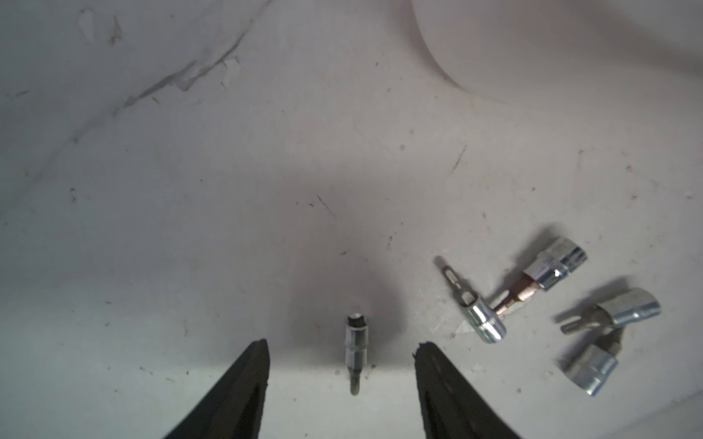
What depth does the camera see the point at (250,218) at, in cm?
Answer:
10.4 cm
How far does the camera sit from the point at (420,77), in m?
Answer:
0.094 m
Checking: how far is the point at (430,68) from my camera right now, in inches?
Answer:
3.7 in
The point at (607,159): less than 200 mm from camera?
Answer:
yep
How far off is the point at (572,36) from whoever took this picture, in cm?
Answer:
8.9 cm
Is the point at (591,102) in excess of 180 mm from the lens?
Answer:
nope
